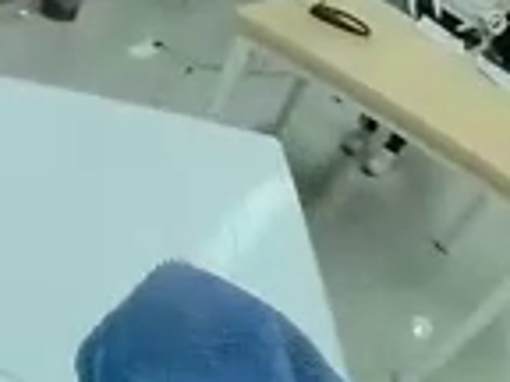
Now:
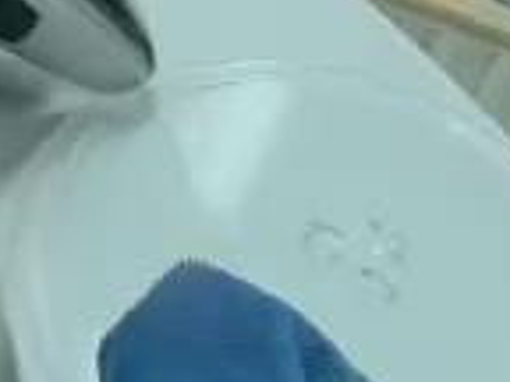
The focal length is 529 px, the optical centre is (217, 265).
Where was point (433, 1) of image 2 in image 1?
[489, 163]
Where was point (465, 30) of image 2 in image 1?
out of view
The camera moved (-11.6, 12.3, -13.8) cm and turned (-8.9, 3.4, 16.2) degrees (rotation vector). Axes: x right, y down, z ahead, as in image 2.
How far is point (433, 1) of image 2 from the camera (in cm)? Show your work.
Match in image 1: (489, 163)
Lens distortion: too large to triangulate
Estimated depth ≈ 121.3 cm
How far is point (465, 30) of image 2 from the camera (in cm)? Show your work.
Match in image 1: out of view, so can't triangulate
Estimated depth ≈ 124.0 cm
